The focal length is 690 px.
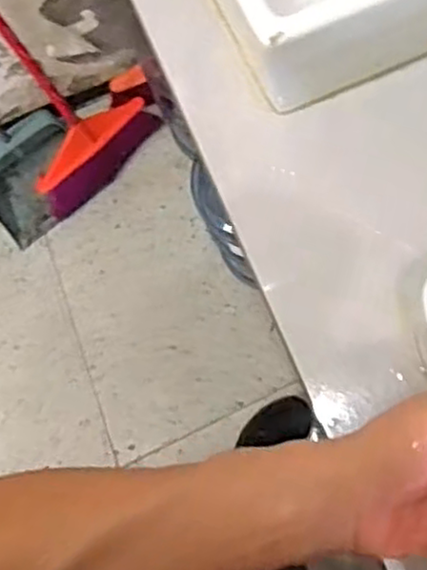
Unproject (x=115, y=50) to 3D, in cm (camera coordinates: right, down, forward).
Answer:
(-22.9, -55.0, 158.3)

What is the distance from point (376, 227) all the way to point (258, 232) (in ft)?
0.41

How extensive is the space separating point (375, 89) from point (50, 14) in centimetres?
89.9

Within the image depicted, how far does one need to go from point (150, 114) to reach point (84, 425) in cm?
67.1

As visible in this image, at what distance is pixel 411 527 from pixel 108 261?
1.24 meters

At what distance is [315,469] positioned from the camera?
0.40m

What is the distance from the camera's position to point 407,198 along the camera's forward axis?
69.3cm

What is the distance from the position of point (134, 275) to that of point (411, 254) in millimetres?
953

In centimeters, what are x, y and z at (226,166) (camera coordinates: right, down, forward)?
(1.4, -13.1, 74.9)

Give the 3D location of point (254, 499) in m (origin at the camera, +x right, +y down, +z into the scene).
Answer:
(0.024, 0.111, 0.399)

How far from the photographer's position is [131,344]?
1.54 meters

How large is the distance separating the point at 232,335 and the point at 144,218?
1.091 feet

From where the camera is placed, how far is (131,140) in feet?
5.23

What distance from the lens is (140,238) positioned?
158.1 centimetres

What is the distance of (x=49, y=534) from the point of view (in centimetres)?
39.3

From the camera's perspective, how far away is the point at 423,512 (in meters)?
0.40

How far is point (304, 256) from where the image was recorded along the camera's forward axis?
72.8 cm

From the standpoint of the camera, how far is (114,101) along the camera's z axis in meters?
1.62
